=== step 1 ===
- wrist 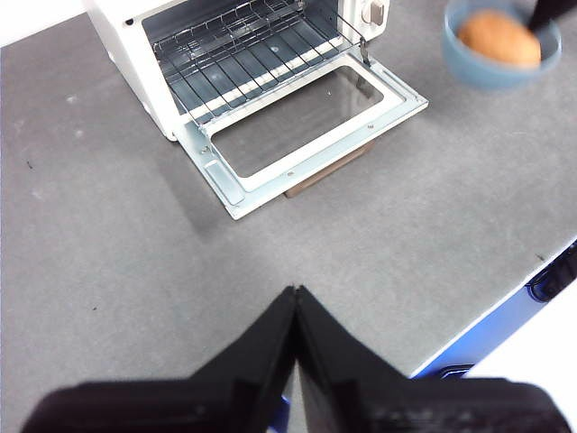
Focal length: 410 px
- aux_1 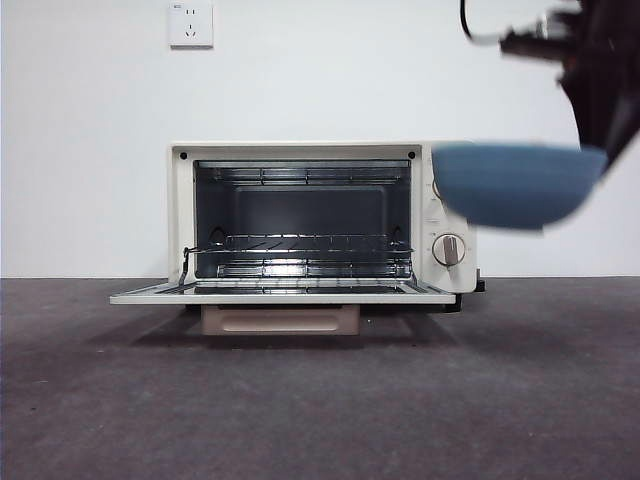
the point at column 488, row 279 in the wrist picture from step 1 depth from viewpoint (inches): 17.7
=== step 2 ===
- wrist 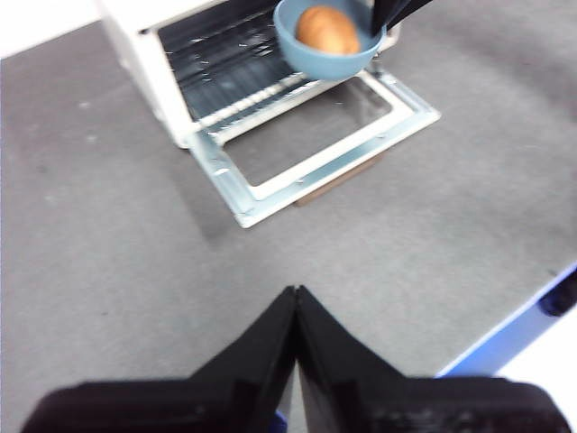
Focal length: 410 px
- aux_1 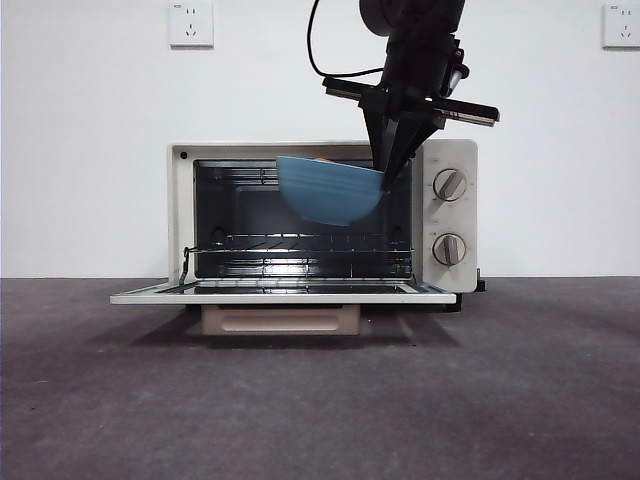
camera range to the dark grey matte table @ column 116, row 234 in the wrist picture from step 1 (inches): 19.7
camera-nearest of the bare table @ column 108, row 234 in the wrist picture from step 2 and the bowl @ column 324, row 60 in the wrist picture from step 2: bowl
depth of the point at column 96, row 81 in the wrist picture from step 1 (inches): 24.9
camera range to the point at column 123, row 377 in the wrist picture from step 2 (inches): 16.7
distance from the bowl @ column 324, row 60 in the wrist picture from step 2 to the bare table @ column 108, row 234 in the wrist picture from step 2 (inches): 13.0
